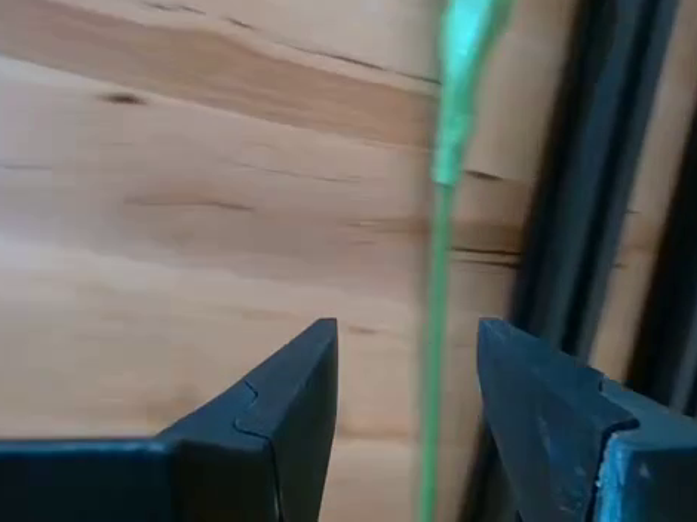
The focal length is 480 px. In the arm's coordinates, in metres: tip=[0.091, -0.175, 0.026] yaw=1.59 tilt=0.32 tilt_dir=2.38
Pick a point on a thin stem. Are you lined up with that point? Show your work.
Thin stem: at (439, 270)
Spot straight below the gripper: (378, 303)
Error right in the image ≈ 0.019 m
Error up in the image ≈ 0.009 m
Image right, in the arm's axes = (cos(yaw), sin(yaw)) = (cos(1.59), sin(1.59)) = (-0.019, 1.000)
Image up, in the arm's axes = (-sin(yaw), cos(yaw)) = (-1.000, -0.019)
Move = error right × image right + error up × image up = 0.019 × (-0.019, 1.000) + 0.009 × (-1.000, -0.019) = (-0.009, 0.019) m
Target = tip + move = (0.091, -0.175) + (-0.009, 0.019) = (0.082, -0.156) m
Length of the move = √((-0.009)² + 0.019²) = 0.021 m
Lined up (within 0.02 m)? 0.021 ≥ 0.02, so no
